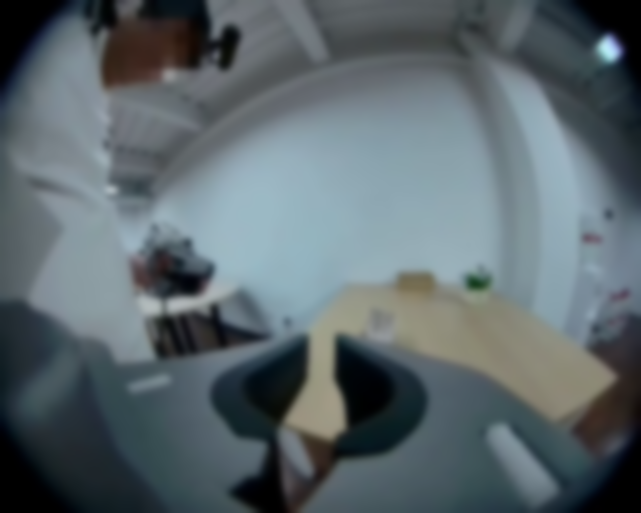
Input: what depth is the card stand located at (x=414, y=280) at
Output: 0.891 meters
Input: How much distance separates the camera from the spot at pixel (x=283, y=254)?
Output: 1.362 meters
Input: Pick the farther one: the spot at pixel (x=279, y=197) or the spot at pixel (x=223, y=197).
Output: The spot at pixel (x=223, y=197)
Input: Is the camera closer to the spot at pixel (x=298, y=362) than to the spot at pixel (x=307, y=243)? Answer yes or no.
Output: Yes
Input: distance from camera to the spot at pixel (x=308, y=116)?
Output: 1.107 meters
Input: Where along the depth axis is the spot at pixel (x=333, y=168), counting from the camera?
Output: 1.105 meters
